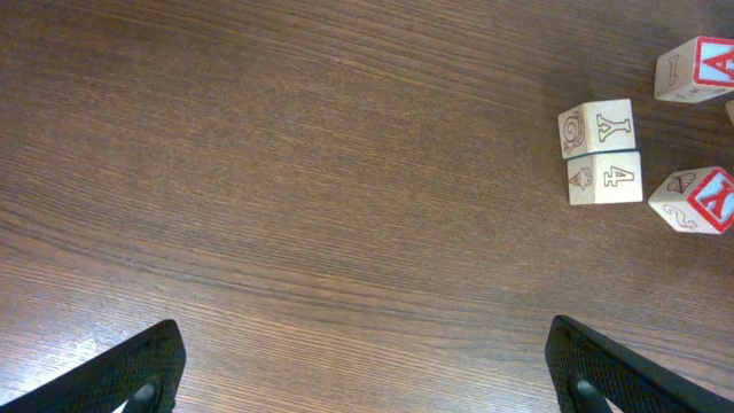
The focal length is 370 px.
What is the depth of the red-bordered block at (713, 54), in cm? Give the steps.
Actual span ~ 2.9 cm
Edge pixels: (713, 38), (713, 85)
Apparent span = 85 - 38 = 47 px
Depth = focal length * actual span / apparent span = 370 * 2.9 / 47 = 22.8 cm
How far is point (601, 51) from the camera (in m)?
0.26
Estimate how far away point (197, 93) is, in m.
0.25
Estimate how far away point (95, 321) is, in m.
0.25
